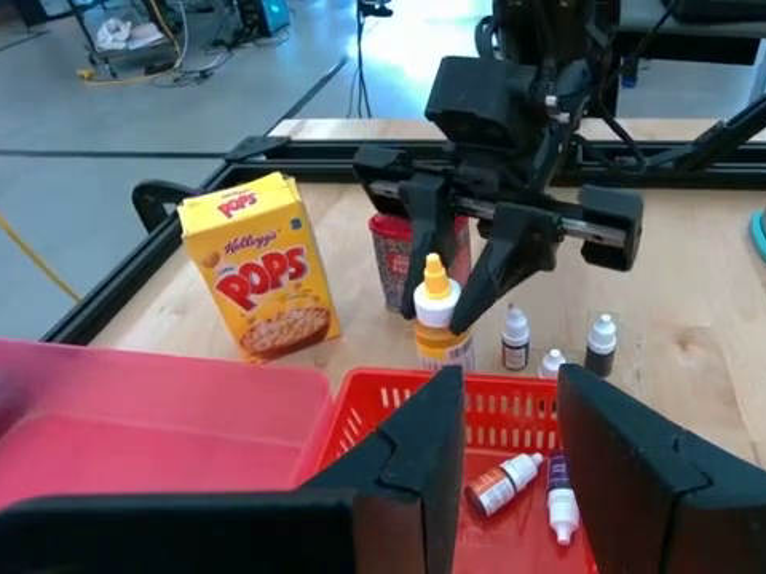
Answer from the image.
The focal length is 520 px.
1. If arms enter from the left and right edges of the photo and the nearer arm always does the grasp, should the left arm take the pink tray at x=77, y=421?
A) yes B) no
A) yes
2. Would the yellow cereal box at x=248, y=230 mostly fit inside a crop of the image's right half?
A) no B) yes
A) no
